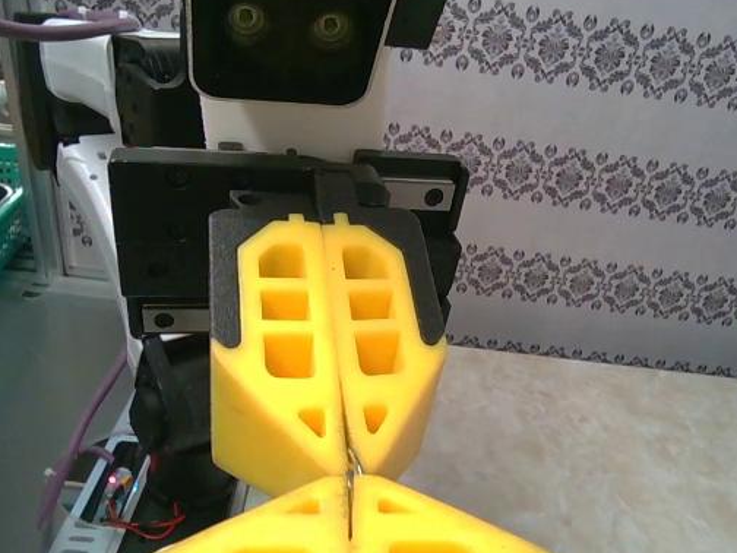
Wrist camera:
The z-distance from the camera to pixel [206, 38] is 125 millimeters.
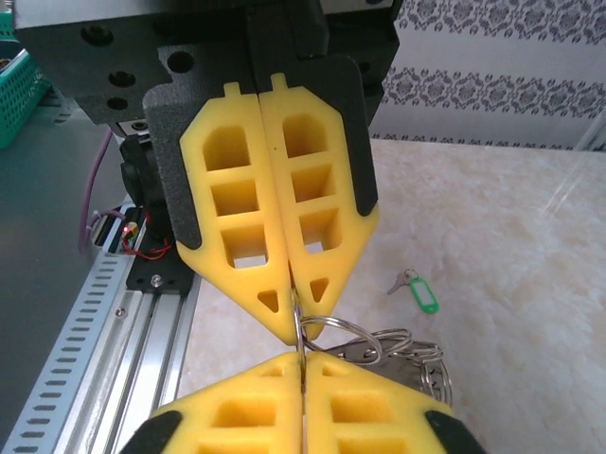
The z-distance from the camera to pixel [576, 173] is 647 millimeters.
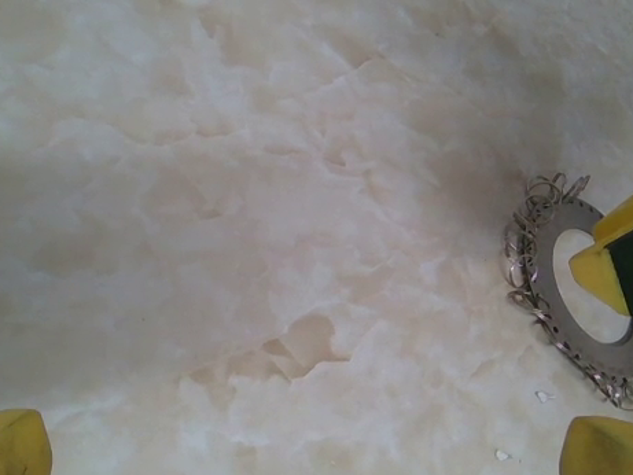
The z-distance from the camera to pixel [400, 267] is 304 millimeters.
